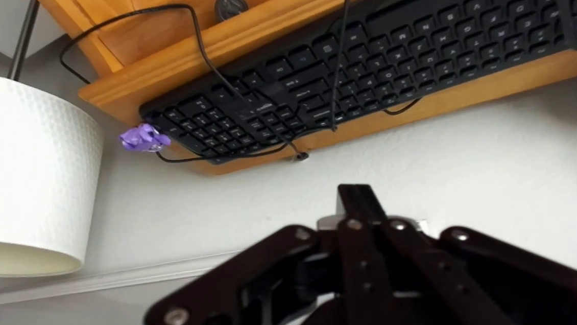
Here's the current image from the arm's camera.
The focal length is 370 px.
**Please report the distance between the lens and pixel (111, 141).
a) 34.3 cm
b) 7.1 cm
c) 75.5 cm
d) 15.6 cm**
c) 75.5 cm

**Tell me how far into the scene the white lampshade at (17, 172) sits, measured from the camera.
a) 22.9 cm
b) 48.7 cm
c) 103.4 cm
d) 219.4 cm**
b) 48.7 cm

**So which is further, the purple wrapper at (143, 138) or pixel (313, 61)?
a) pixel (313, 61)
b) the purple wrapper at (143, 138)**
b) the purple wrapper at (143, 138)

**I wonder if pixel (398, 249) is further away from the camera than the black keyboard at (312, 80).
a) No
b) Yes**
a) No

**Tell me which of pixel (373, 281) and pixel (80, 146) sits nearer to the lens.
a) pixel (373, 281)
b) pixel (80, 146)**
a) pixel (373, 281)

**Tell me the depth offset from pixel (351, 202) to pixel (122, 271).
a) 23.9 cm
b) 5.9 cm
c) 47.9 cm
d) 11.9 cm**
c) 47.9 cm

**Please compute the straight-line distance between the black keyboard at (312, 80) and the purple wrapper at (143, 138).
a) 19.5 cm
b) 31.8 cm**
a) 19.5 cm

